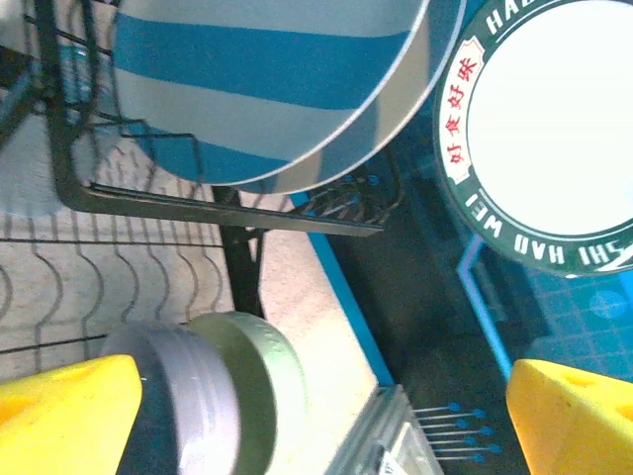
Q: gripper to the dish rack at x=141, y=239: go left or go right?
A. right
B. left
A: B. left
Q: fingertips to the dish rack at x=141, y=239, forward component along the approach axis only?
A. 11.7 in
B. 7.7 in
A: A. 11.7 in
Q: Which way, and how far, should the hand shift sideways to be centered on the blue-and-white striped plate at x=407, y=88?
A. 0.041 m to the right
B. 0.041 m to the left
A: A. 0.041 m to the right
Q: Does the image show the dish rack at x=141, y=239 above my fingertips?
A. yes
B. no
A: A. yes
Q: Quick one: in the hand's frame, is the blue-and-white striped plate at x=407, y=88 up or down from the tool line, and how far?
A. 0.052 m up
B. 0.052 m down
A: A. 0.052 m up
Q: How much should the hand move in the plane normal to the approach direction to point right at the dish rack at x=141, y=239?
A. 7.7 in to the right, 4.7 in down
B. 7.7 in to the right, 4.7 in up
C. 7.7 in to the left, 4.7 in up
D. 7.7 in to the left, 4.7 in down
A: D. 7.7 in to the left, 4.7 in down
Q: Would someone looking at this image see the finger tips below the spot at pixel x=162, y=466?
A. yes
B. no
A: B. no
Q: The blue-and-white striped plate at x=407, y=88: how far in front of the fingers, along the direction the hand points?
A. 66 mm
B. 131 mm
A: B. 131 mm
